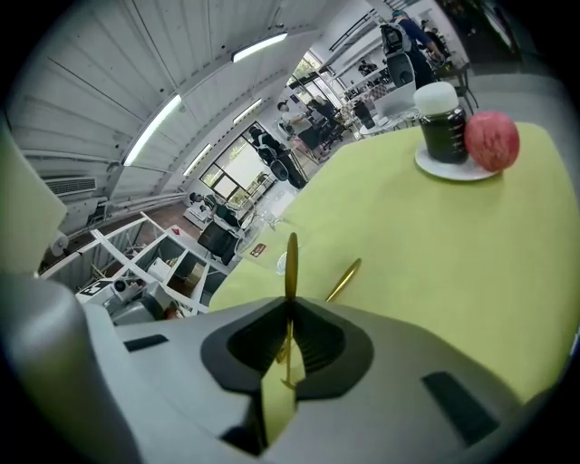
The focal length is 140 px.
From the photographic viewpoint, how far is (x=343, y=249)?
0.598 ft

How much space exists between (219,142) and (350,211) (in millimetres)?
4772

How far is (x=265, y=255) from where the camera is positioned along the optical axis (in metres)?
0.21

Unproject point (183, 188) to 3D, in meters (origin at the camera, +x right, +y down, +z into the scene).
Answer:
(-3.351, -1.245, 3.538)

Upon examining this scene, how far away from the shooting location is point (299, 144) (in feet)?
8.55

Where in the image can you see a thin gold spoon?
(292, 264)

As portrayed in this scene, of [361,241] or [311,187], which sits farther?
[311,187]

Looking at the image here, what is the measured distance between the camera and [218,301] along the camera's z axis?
1.210 ft

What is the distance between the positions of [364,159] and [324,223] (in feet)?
0.62

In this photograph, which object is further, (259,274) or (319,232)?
(259,274)

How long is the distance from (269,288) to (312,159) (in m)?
3.18

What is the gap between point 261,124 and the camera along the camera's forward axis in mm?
3709

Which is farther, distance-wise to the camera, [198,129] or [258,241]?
[198,129]

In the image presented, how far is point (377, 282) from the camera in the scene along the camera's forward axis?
0.12m

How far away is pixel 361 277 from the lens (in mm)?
139

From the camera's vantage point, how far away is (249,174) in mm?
4043

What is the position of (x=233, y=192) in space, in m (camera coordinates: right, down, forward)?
(-1.806, -1.137, 4.027)

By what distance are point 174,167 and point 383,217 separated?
13.710ft
